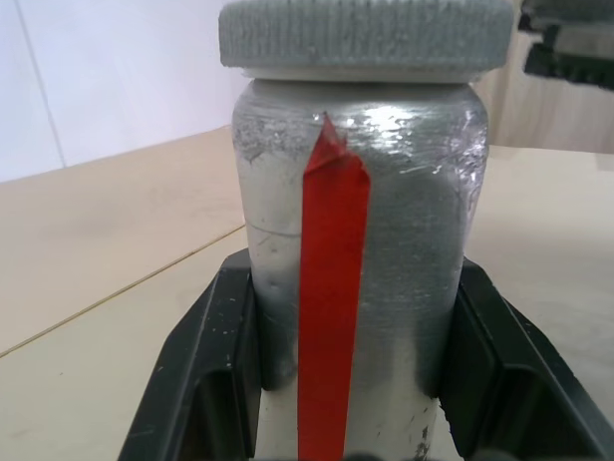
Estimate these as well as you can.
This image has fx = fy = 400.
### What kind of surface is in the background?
It is a pale, light wood-coloured tabletop with a thin seam running across it.

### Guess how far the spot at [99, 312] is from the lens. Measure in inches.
9.9in.

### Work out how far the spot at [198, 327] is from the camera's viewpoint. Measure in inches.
2.6in.

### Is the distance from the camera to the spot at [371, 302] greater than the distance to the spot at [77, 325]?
Nope.

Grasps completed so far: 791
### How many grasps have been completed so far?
791 grasps

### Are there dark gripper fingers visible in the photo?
Yes, on both sides

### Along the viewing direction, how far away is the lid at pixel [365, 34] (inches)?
2.1in.

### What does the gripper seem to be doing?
Holding or grasping a container

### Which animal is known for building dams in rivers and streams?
The beaver

